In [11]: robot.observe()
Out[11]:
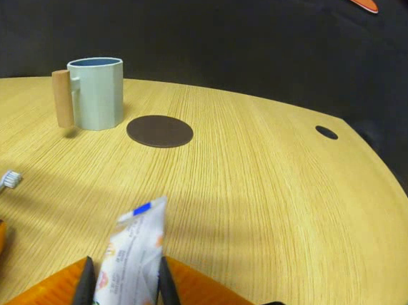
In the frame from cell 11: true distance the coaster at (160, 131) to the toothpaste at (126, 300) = 25.8 cm
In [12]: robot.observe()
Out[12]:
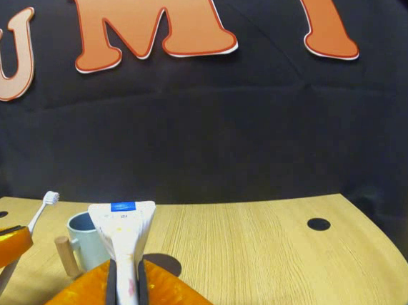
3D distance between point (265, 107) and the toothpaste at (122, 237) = 41.3 cm
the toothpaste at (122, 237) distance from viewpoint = 13.3 cm
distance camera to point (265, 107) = 46.2 cm
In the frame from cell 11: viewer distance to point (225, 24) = 41.7 cm
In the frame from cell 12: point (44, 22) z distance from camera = 38.5 cm
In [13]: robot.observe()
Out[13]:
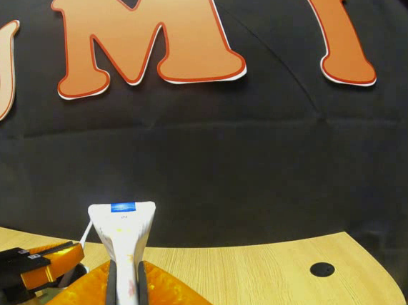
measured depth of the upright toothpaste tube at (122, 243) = 12.8 cm
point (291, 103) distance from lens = 38.1 cm
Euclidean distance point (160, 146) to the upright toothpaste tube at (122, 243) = 28.9 cm
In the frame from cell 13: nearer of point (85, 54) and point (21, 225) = Point (85, 54)
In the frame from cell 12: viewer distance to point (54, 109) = 47.1 cm
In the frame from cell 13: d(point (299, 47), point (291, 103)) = 12.2 cm
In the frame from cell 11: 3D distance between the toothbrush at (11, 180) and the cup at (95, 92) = 16.1 cm
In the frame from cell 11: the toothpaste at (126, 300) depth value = 9.5 cm
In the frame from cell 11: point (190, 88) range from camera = 51.3 cm
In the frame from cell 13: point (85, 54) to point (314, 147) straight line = 47.1 cm
